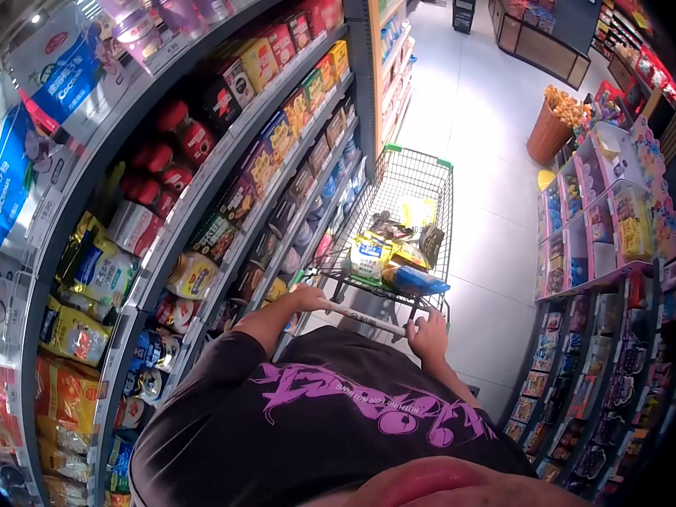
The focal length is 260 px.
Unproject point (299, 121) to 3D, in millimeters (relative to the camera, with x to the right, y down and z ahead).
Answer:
(-131, -468, 841)

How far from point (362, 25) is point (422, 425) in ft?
4.088

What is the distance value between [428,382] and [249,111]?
70.6cm

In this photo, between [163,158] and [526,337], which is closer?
[163,158]

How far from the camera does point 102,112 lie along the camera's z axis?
10.78 inches

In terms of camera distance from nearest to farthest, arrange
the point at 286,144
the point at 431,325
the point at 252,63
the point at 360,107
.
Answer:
the point at 252,63, the point at 431,325, the point at 286,144, the point at 360,107

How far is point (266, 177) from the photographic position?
787 mm

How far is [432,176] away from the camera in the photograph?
1.310 meters

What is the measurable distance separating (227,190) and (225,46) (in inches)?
16.85

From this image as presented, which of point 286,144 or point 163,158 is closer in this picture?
point 163,158

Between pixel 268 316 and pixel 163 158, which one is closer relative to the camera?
pixel 163 158

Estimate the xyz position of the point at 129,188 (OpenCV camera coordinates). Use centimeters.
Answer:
(-45.5, -13.9, 42.5)

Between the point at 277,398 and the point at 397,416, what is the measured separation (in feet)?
0.482

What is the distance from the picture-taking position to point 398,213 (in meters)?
1.389

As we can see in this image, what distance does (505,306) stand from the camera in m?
1.804

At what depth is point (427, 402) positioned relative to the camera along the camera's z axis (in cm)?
30.7

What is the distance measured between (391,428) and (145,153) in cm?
66.1

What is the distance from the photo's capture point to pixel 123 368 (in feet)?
1.461

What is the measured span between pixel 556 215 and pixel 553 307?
707 millimetres

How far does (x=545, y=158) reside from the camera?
1627 millimetres

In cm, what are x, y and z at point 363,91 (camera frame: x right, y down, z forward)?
(14.6, -80.5, 112.6)

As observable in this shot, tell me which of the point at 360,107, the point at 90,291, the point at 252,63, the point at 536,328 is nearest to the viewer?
the point at 90,291

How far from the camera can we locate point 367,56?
35.96 inches
